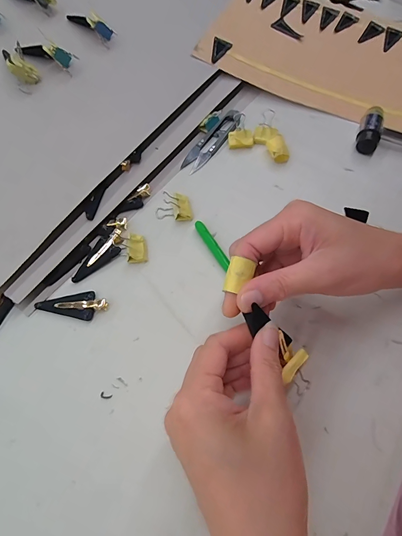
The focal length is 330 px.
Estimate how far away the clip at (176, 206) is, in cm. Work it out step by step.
Edges: (155, 212), (192, 212)
Actual span ≈ 3.7 cm
Span in pixels = 192 − 155 = 37 px
Distance from the camera = focal length × actual span / span in pixels = 330 × 3.7 / 37 = 33.0 cm
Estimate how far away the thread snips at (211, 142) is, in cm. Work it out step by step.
Edges: (237, 111), (181, 169)
Actual span ≈ 9.2 cm
Span in pixels = √((237 − 181)² + (169 − 111)²) = 81 px
Distance from the camera = focal length × actual span / span in pixels = 330 × 9.2 / 81 = 37.5 cm
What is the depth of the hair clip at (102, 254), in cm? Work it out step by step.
Edges: (120, 218), (82, 280)
Actual span ≈ 6.7 cm
Span in pixels = √((120 − 82)² + (280 − 218)²) = 73 px
Distance from the camera = focal length × actual span / span in pixels = 330 × 6.7 / 73 = 30.3 cm
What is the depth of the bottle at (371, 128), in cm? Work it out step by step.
Edges: (377, 106), (363, 155)
Actual span ≈ 5.8 cm
Span in pixels = √((377 − 363)² + (155 − 106)²) = 51 px
Distance from the camera = focal length × actual span / span in pixels = 330 × 5.8 / 51 = 37.5 cm
